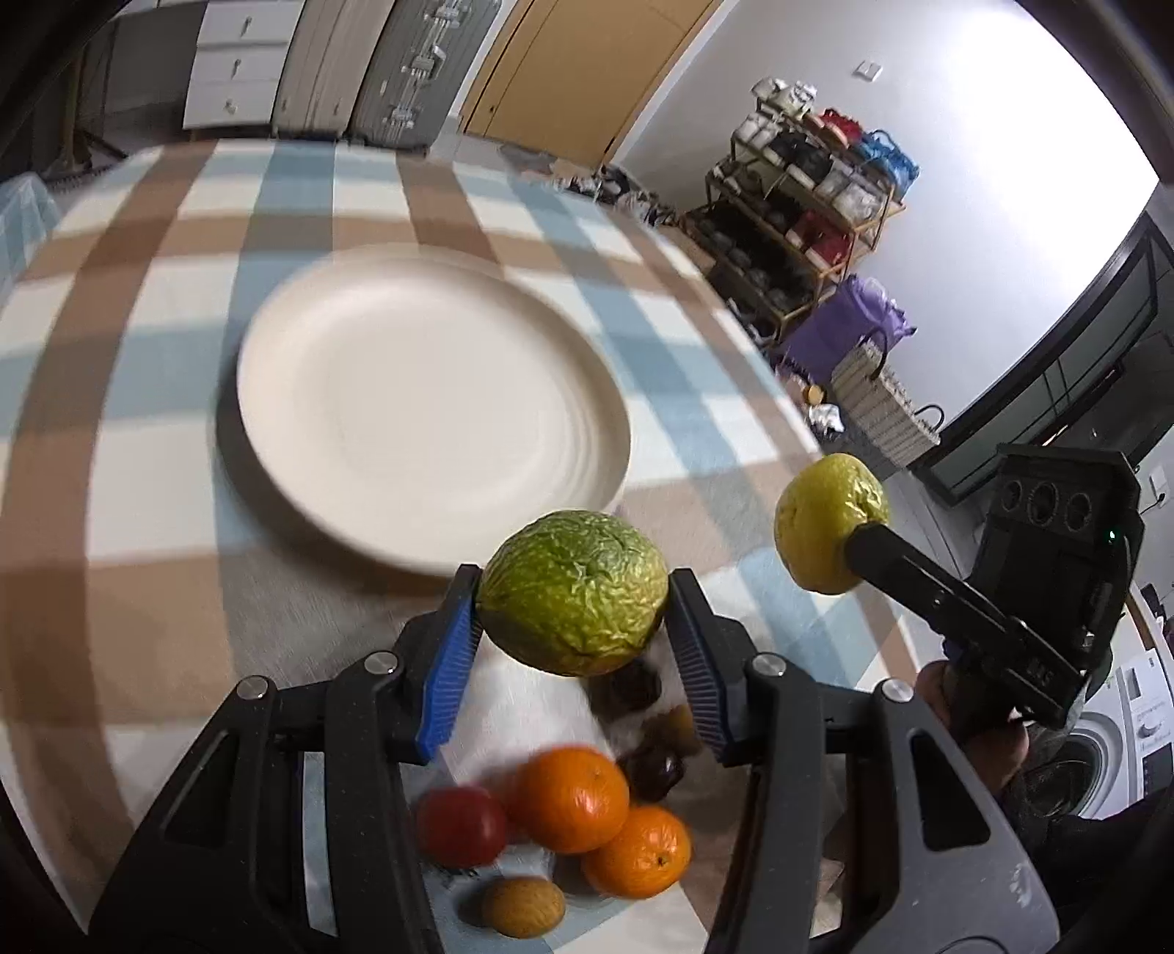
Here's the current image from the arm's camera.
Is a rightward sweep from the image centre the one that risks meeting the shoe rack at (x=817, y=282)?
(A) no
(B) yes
(B)
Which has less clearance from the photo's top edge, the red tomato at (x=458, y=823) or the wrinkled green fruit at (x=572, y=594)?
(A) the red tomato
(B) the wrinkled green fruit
(B)
